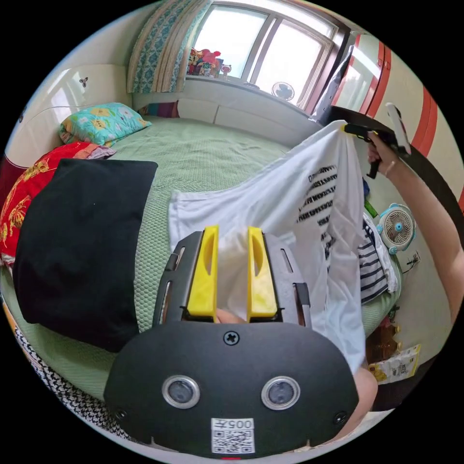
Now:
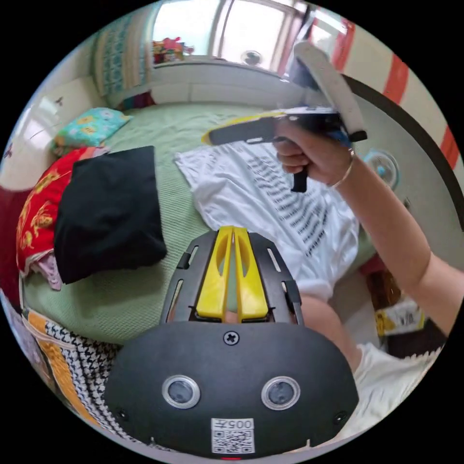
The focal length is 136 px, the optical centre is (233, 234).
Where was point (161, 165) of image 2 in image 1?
[159, 191]
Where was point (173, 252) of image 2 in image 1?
hidden
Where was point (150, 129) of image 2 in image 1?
[163, 141]
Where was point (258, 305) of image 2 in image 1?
moved
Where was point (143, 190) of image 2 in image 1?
[114, 234]
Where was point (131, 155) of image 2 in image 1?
[123, 169]
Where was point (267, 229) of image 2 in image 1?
hidden
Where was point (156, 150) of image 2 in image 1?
[160, 169]
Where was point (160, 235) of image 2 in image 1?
[128, 320]
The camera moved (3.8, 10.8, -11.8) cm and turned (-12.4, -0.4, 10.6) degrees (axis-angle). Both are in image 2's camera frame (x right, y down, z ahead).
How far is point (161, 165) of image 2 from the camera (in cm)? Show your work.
Same point in image 1: (159, 191)
Lens distortion: too large to triangulate
Depth ≈ 44.1 cm
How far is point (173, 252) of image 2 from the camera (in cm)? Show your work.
Same point in image 1: hidden, so can't triangulate
Depth ≈ 31.9 cm
